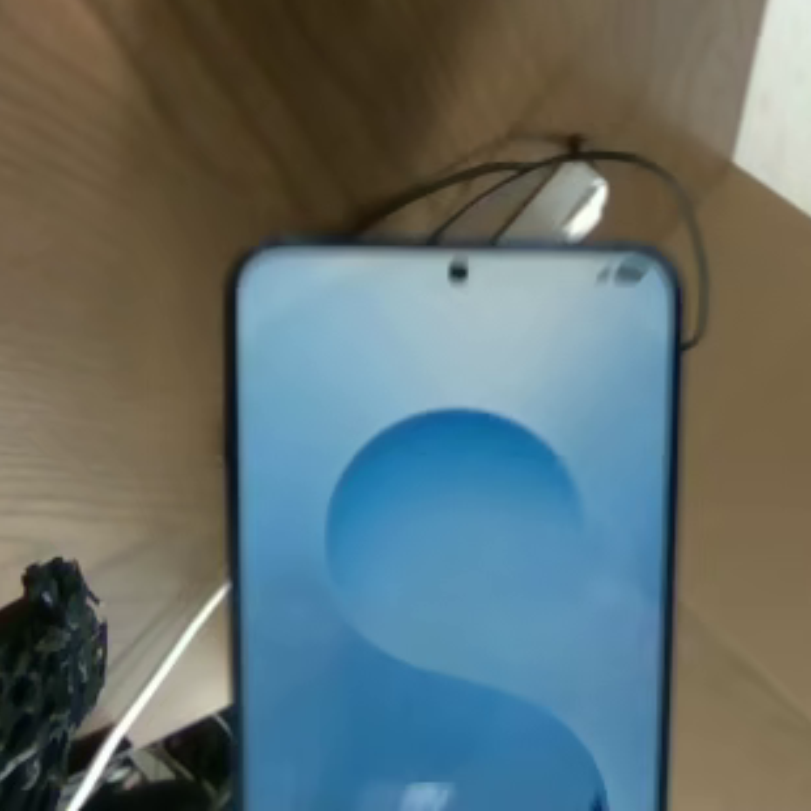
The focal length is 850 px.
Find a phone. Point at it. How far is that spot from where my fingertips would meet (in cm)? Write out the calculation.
Where the fingertips would meet: pixel (466, 640), depth ≈ 9.5 cm
Phone: pixel (453, 375), depth ≈ 13.9 cm
Ahead = object depth - fingertip depth = 13.9 - 9.5 = 4.4 cm
Right of the fingertips ≈ -0.2 cm
Down from the fingertips ≈ -2.8 cm
Distance = sqrt(ahead^2 + right^2 + down^2) = sqrt(4.4^2 + (-0.2)^2 + (-2.8)^2) = 5.2 cm
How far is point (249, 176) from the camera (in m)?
0.31
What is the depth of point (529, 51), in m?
0.41
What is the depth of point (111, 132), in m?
0.24
